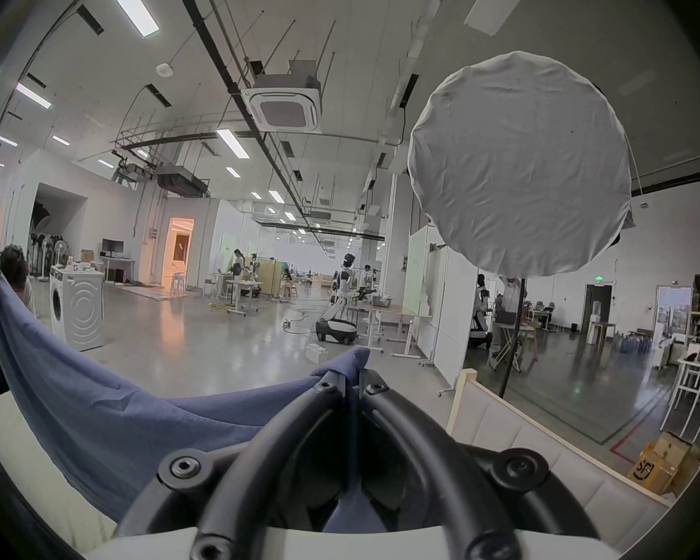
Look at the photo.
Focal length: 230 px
Would you say the spot at pixel 493,137 or the spot at pixel 401,356 is farther from the camera?

the spot at pixel 401,356

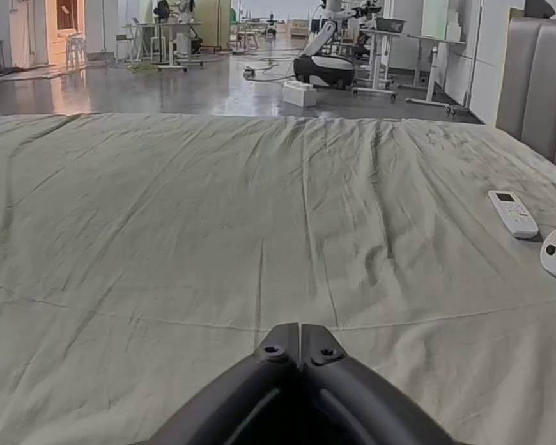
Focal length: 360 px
Would you say the spot at pixel 128,229 or the spot at pixel 323,189 is farther from the camera?

the spot at pixel 323,189

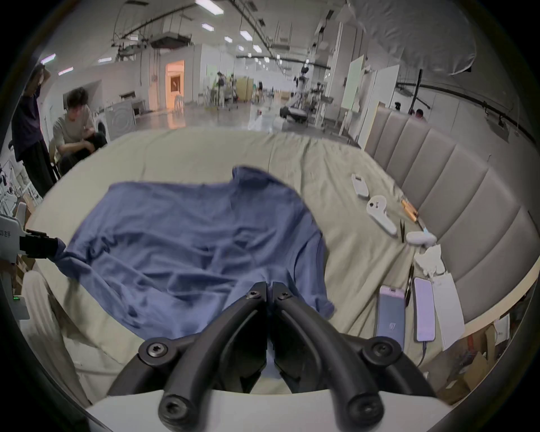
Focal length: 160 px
Would you say the spot at pixel 240,101 or the spot at pixel 280,76 is farther from the camera?

the spot at pixel 240,101

